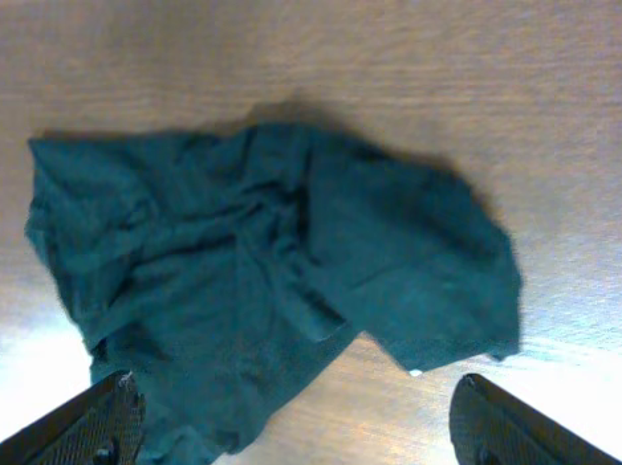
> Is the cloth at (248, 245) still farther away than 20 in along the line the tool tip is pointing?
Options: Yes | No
No
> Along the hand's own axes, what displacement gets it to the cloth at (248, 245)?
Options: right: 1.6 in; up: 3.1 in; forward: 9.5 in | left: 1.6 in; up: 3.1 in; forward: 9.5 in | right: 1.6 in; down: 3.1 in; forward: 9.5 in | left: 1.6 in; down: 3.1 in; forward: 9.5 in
left: 1.6 in; down: 3.1 in; forward: 9.5 in
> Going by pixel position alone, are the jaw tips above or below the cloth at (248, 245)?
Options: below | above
below
